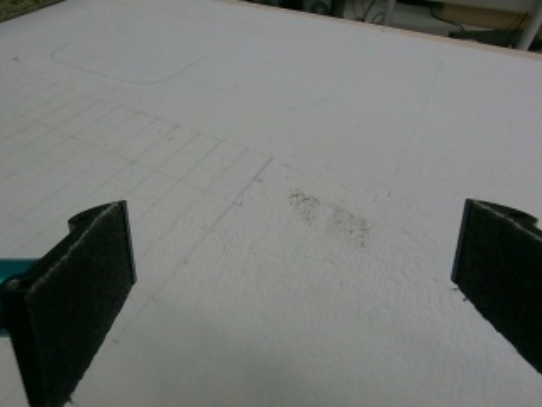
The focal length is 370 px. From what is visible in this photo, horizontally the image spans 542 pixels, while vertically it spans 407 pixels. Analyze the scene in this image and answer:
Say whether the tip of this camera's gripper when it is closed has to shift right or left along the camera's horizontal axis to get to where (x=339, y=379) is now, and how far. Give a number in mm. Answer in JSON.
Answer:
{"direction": "right", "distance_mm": 23}

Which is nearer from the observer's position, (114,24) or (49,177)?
(49,177)

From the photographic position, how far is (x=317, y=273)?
18.1 centimetres

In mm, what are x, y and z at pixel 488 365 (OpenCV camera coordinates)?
(88, 65, 152)

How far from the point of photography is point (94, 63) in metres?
0.341

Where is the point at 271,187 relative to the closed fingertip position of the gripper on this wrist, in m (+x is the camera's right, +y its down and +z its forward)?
(-0.003, -0.016, 0.111)

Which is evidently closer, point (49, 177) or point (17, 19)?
point (49, 177)

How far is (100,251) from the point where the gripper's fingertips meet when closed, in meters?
0.053

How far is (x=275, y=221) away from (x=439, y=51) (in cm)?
28.6

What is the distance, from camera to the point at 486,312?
88mm

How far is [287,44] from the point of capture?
377 mm

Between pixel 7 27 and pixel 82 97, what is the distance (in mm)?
214

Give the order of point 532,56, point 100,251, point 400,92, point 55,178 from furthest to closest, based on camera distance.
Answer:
point 532,56, point 400,92, point 55,178, point 100,251

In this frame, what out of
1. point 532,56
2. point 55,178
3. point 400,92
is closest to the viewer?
point 55,178

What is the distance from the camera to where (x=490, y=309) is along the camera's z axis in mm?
87

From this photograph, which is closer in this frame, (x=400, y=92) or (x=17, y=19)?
(x=400, y=92)

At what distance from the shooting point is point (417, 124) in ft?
0.907

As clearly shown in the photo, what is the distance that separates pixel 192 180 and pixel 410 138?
156 mm

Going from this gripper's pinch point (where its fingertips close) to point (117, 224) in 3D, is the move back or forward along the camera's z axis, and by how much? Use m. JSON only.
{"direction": "back", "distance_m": 0.024}

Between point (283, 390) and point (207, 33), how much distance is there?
14.66 inches

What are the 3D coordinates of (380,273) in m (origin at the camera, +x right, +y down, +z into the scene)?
(0.053, 0.034, 0.182)

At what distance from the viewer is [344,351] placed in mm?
154

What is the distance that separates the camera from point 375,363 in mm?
151

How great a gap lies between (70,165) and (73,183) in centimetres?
2.1

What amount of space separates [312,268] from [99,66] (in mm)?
286

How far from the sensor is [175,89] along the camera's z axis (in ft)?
1.011

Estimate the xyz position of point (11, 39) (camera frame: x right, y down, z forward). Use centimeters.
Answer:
(-28.0, -17.7, 38.1)
